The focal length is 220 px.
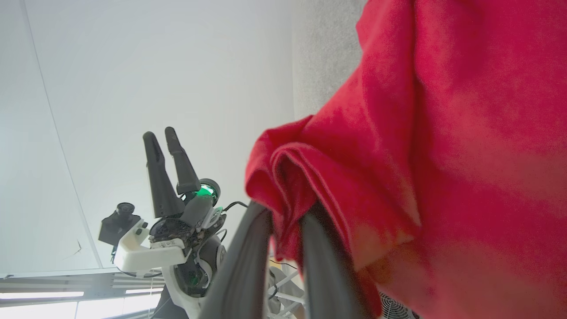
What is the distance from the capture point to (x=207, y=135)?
2.373 ft

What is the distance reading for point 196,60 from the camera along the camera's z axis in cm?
65.4

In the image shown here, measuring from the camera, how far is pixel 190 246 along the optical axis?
0.228 meters

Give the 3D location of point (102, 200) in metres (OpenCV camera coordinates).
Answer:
(-0.647, 0.156, 0.757)

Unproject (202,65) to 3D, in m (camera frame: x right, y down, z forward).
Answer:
(-0.245, -0.282, 0.659)

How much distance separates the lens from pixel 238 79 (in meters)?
0.677

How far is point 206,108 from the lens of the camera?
2.287ft

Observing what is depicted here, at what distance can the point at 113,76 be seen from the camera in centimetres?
64.3

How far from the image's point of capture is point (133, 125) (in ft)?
2.272

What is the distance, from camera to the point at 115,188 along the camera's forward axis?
0.749 metres

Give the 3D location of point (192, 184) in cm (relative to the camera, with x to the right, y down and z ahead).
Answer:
(-11.7, 3.5, 28.0)

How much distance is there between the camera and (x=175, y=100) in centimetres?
68.3

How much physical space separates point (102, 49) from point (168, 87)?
213 mm
